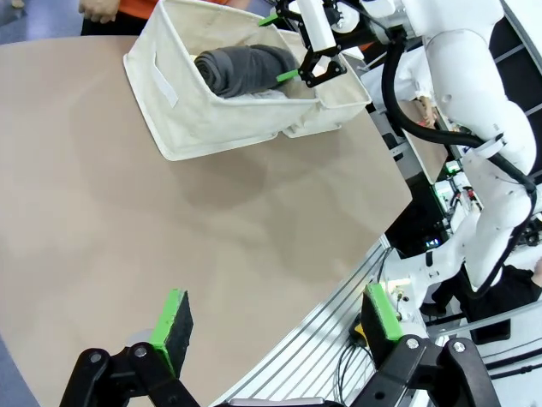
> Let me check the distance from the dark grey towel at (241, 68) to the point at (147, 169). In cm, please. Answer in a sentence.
distance from the dark grey towel at (241, 68) to the point at (147, 169) is roughly 20 cm
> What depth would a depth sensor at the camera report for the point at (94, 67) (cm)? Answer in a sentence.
In camera coordinates, the point at (94, 67) has a depth of 41 cm.
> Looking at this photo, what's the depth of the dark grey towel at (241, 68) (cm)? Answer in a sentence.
Seen from the camera, the dark grey towel at (241, 68) lies at a depth of 42 cm.
